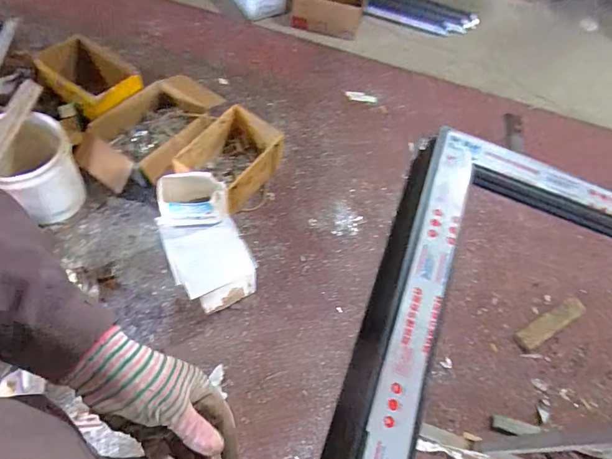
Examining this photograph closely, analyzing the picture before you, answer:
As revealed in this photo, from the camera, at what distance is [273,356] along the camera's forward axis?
146.4 centimetres

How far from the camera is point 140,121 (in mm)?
1882

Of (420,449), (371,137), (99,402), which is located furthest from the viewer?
(371,137)

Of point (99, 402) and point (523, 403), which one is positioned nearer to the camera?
point (99, 402)

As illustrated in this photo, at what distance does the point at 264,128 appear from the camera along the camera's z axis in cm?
171.4

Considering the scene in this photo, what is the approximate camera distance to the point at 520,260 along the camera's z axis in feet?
5.78

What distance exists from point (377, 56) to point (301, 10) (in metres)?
0.48

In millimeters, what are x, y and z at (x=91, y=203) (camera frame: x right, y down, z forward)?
(-844, -101, 1634)

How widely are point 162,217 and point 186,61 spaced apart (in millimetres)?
1435

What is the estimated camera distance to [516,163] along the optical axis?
2.365 feet

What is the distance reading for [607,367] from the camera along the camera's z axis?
5.031 ft

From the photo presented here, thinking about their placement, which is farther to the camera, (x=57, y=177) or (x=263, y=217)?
(x=263, y=217)

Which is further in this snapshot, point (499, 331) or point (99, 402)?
point (499, 331)

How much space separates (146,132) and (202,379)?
1.63 meters

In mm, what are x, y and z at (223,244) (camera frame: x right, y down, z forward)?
(-260, 48, 1315)

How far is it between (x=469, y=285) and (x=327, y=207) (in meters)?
0.66

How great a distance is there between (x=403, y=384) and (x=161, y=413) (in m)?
0.29

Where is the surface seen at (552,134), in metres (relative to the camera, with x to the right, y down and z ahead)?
(1.176, -0.452, 1.985)

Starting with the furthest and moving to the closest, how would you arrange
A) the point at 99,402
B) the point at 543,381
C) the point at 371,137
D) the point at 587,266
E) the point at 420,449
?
the point at 371,137 > the point at 587,266 > the point at 543,381 > the point at 420,449 > the point at 99,402

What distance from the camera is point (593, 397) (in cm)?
151.4

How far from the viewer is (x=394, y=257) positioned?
649mm

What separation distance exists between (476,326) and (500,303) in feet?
0.49

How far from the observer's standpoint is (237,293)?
1488 millimetres
